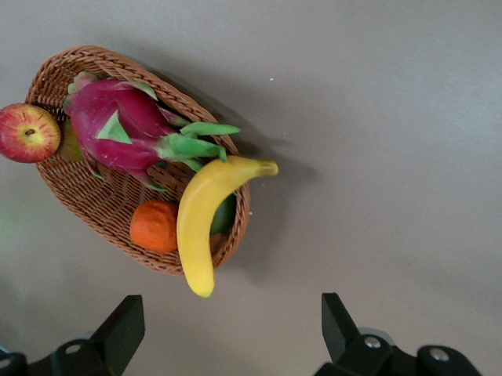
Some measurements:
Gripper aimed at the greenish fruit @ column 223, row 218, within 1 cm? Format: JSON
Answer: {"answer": false}
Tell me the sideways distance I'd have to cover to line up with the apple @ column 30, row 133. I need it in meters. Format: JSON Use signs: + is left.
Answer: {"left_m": 0.274}
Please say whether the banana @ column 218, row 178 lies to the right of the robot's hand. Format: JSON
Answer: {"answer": false}
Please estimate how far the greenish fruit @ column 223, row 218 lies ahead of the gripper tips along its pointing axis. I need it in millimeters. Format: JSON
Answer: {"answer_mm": 208}
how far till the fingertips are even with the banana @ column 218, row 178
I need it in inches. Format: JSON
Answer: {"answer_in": 6.1}
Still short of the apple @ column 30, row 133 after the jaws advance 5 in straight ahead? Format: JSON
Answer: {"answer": true}
